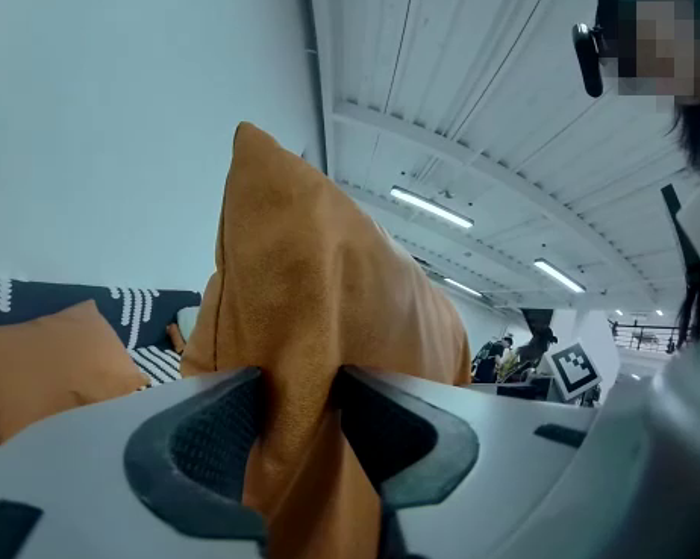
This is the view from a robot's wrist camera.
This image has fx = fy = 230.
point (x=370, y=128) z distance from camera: 204.8 centimeters
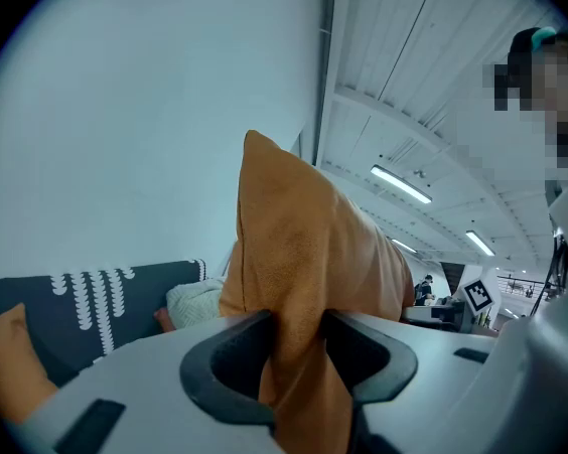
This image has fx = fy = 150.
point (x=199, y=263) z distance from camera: 86.0 centimeters
